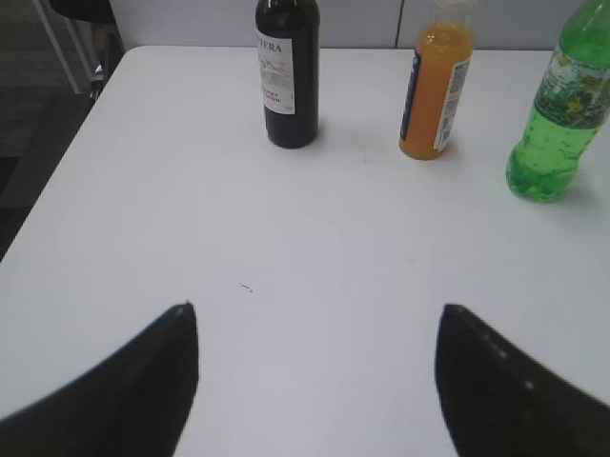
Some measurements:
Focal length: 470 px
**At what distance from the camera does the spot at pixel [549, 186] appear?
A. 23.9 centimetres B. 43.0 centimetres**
B

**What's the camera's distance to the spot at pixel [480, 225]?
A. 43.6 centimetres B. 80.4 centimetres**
A

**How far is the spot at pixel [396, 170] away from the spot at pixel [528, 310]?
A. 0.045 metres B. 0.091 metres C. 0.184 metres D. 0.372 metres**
C

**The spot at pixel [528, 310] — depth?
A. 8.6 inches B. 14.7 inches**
B

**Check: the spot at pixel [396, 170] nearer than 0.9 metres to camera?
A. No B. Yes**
B

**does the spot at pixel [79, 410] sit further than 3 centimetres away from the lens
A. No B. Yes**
B

